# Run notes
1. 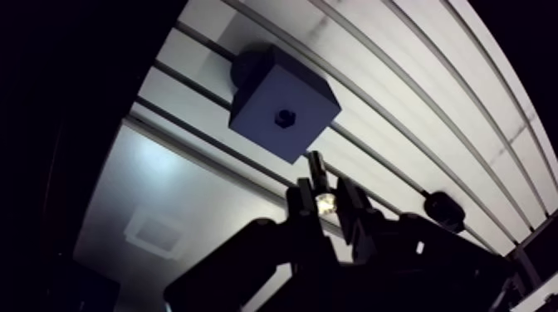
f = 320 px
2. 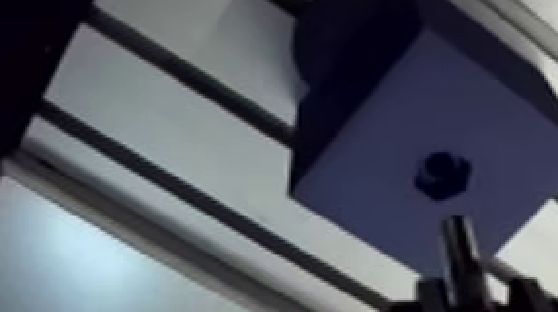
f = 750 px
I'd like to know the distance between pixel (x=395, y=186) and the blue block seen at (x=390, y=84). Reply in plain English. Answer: From pixel (x=395, y=186) to the blue block seen at (x=390, y=84) it is 4 centimetres.
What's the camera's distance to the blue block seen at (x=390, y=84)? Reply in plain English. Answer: In this image, the depth of the blue block seen at (x=390, y=84) is roughly 23 centimetres.
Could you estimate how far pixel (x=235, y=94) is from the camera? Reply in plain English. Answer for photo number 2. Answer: From where the picture was taken, pixel (x=235, y=94) is about 32 centimetres away.
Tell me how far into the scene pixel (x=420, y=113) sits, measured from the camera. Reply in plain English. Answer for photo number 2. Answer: The camera sees pixel (x=420, y=113) at a depth of 24 centimetres.
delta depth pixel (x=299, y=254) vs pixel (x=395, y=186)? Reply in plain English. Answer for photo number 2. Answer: The extra depth of pixel (x=299, y=254) over pixel (x=395, y=186) is 11 centimetres.
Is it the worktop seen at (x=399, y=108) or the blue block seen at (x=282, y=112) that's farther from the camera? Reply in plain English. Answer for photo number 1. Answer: Out of the worktop seen at (x=399, y=108) and the blue block seen at (x=282, y=112), the one further from the camera is the worktop.
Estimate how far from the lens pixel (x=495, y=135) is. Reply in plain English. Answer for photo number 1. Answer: The distance from the camera to pixel (x=495, y=135) is 38 centimetres.
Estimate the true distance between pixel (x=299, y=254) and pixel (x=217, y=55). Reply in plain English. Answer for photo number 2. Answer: Pixel (x=299, y=254) and pixel (x=217, y=55) sit about 11 centimetres from each other.
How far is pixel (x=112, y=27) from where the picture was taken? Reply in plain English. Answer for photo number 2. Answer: The camera sees pixel (x=112, y=27) at a depth of 31 centimetres.
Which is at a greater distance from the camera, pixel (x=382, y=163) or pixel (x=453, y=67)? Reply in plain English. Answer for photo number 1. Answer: Looking at pixel (x=382, y=163) and pixel (x=453, y=67), the one further back is pixel (x=382, y=163).
